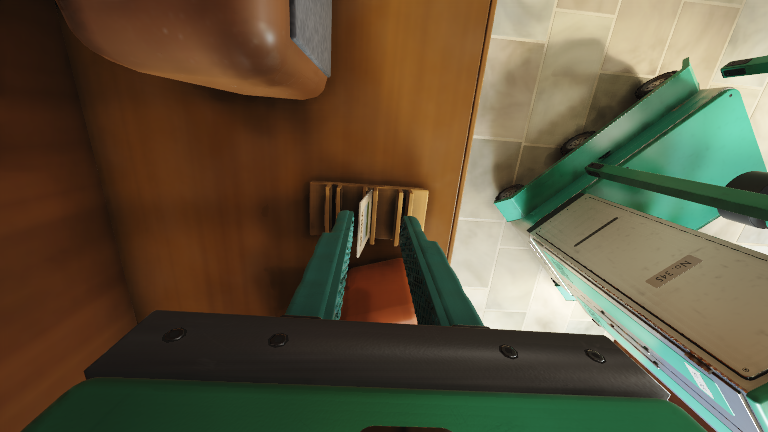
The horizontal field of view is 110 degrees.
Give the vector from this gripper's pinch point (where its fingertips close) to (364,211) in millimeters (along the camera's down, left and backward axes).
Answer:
(-13, 12, -31)

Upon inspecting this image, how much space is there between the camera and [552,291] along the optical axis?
1202 millimetres

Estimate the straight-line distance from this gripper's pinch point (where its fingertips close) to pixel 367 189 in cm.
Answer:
7.1

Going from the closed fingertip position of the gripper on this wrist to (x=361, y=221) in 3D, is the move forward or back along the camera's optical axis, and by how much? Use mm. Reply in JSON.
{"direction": "forward", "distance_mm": 23}

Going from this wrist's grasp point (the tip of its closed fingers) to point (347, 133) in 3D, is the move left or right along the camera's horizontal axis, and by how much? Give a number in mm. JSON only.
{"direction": "left", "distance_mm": 30}

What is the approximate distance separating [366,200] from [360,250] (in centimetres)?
4.5

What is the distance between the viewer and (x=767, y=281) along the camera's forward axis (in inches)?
16.00

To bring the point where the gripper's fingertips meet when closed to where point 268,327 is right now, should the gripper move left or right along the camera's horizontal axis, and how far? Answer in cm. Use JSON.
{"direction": "left", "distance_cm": 2.5}

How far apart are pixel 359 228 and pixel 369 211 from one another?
41 millimetres

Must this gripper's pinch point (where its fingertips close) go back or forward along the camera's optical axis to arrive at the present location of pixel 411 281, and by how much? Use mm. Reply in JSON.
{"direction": "back", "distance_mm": 56}

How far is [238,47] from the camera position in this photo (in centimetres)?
10.4

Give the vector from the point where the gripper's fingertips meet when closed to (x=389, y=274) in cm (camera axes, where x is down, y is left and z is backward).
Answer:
(4.9, -1.1, -6.2)

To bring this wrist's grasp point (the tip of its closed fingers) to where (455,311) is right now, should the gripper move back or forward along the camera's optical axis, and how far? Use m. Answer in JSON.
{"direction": "back", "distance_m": 0.107}

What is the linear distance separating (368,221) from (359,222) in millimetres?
41

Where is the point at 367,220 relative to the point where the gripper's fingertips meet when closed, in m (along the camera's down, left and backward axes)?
(-0.005, 0.011, -0.053)

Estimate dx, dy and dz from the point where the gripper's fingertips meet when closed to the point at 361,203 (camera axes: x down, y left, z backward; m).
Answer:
(-0.019, 0.013, -0.014)

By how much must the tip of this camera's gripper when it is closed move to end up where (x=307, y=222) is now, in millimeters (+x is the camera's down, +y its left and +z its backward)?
(-2, 75, -79)

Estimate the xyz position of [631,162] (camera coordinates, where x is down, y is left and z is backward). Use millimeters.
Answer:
(-157, -726, -801)

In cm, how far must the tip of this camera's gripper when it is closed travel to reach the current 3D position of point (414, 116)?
12.0

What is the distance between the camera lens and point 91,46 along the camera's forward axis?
10.5 cm
